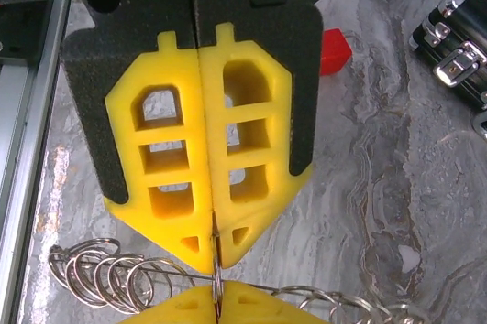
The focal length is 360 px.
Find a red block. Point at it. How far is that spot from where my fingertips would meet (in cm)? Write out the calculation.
Where the fingertips would meet: pixel (217, 302), depth ≈ 9.3 cm
Red block: pixel (336, 49), depth ≈ 31.2 cm
Ahead = object depth - fingertip depth = 31.2 - 9.3 = 21.9 cm
Right of the fingertips ≈ 10.7 cm
Down from the fingertips ≈ -13.8 cm
Total distance = sqrt(ahead^2 + right^2 + down^2) = sqrt(21.9^2 + 10.7^2 + (-13.8)^2) = 28.0 cm
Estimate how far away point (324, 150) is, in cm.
31.0
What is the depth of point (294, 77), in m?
0.08
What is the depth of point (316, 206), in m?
0.29
